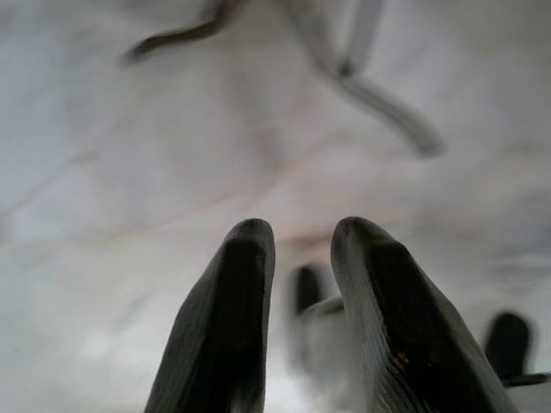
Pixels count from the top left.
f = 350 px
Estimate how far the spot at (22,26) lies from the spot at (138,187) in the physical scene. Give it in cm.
49.7 cm
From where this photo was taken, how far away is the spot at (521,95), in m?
0.795 m
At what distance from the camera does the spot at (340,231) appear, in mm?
97 mm
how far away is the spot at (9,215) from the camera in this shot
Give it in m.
0.759 m
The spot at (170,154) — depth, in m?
0.766 m
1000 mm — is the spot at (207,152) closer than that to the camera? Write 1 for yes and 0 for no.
1
